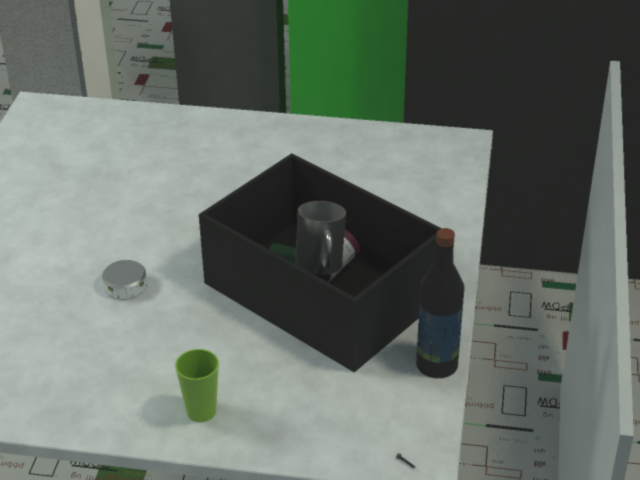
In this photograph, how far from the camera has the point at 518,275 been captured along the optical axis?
3.76 metres

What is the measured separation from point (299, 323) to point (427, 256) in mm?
264

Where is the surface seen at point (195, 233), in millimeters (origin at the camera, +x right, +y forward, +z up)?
(-254, 2641, 13)

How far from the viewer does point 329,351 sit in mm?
2344

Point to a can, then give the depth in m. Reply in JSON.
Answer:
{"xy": [124, 279], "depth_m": 2.477}

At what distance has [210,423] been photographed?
87.82 inches

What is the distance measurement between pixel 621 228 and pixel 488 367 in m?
1.20

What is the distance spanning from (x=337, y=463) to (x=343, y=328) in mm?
249

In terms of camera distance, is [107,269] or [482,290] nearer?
[107,269]

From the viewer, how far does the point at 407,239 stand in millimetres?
2442

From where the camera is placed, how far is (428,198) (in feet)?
8.95

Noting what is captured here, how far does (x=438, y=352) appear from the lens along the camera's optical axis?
7.449ft

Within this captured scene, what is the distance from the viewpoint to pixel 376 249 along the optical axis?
2520 mm

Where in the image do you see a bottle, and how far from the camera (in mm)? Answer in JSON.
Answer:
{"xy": [440, 312], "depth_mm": 2212}

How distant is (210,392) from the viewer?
2.19 m

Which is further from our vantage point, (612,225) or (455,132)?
(455,132)

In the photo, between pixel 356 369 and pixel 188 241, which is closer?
pixel 356 369

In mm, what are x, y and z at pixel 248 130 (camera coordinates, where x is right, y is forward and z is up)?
(-162, 2932, 248)

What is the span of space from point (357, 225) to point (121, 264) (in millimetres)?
465
